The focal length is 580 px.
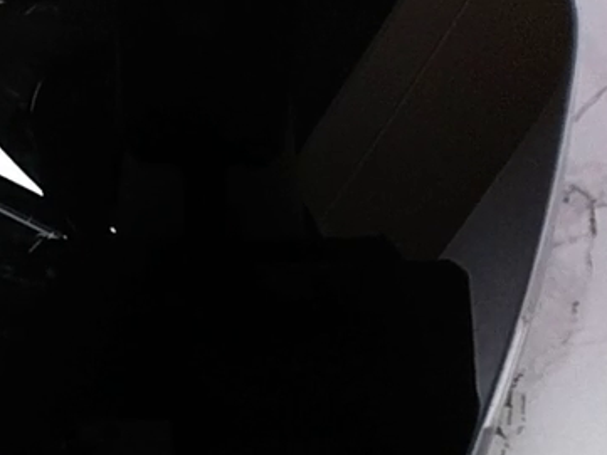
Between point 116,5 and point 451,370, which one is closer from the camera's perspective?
point 116,5

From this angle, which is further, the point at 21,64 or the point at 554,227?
the point at 554,227

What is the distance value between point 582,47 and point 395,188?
3.9 centimetres

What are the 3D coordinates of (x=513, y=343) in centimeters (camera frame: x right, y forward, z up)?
(3.6, 9.3, -1.9)

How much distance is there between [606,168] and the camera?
0.088m

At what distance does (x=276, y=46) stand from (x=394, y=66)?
1.6cm

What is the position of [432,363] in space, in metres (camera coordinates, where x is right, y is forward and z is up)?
(0.021, 0.089, -0.021)

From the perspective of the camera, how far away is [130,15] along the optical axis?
0.069 meters

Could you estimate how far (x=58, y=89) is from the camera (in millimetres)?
70

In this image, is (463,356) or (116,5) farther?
(463,356)

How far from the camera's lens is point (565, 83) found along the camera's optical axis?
82 mm

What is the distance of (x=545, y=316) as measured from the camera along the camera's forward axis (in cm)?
9.3

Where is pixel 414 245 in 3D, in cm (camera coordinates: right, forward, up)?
(1.6, 8.4, -0.3)

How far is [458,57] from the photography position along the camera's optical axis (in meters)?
0.078

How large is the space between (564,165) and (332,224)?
1.54 inches

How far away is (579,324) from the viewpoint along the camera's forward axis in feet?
0.311

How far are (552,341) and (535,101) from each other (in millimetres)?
41

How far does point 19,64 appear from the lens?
0.068m

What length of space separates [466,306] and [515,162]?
0.023 metres

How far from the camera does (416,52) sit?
7.7cm

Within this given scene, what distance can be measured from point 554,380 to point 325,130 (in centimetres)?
6.2
